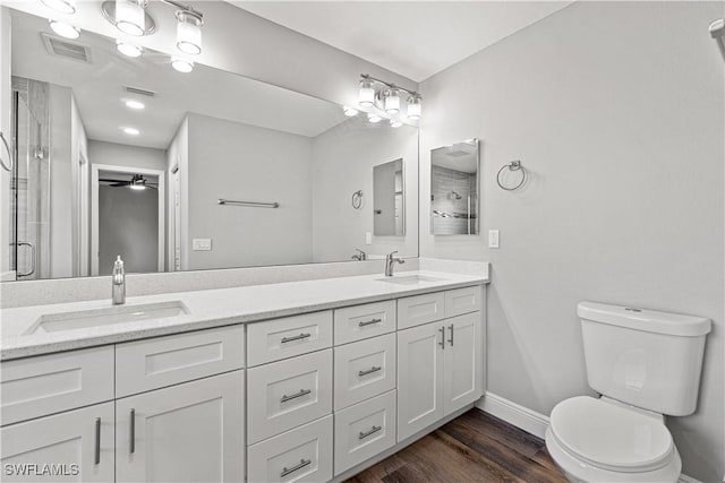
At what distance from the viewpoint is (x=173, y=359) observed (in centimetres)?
110

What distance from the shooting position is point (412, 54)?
7.54 feet

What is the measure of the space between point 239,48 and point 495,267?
199cm

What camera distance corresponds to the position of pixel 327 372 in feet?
4.73

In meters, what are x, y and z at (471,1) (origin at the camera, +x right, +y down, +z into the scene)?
(0.58, -1.28, 1.79)

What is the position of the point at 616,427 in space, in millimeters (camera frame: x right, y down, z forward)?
(983, 718, 1302)

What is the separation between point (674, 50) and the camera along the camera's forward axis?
4.81ft

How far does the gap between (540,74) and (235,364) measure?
2.17 m

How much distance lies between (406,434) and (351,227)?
1.30 meters

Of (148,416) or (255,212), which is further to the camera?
(255,212)

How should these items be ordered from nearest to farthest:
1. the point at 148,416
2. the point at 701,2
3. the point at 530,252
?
the point at 148,416 < the point at 701,2 < the point at 530,252

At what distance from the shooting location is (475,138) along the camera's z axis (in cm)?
227

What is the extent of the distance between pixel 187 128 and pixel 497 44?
193 cm

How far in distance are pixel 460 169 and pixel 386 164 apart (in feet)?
1.86

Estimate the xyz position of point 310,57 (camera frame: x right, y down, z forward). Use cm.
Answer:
(-32, -116, 211)

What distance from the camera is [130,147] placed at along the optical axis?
1.58 metres

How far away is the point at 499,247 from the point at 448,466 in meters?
1.27

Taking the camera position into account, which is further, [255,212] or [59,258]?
[255,212]

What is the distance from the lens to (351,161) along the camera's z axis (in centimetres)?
239

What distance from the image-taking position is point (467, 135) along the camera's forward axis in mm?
2328

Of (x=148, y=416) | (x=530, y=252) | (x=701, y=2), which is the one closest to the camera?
(x=148, y=416)

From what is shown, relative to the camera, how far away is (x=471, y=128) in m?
2.30

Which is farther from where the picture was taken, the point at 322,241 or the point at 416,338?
the point at 322,241
